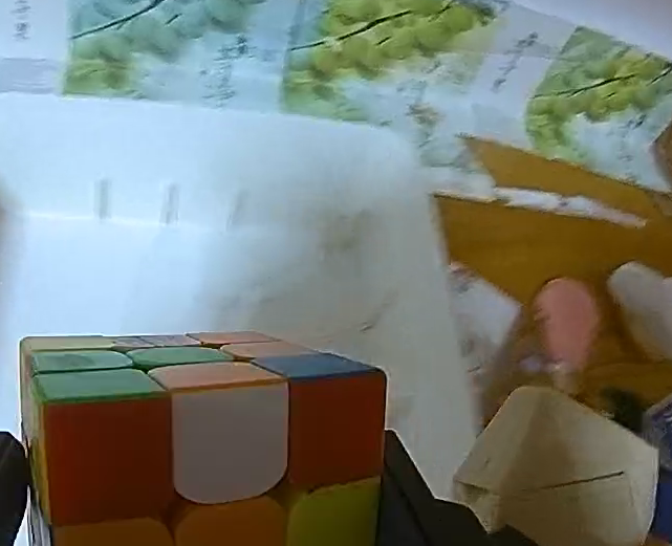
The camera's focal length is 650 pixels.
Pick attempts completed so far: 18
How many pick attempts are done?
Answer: 18 pick attempts have been completed.
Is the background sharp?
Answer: No, it's blurry.
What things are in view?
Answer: A puzzle cube between dark gripper fingers, a white bin, a printed sheet, a brown wooden surface, a tan angular object and a pink rounded object are in view.
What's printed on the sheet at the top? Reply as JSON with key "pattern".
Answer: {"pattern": "green fruit-like clusters with dark stems and small writing"}
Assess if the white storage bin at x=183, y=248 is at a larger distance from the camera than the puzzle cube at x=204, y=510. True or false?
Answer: True.
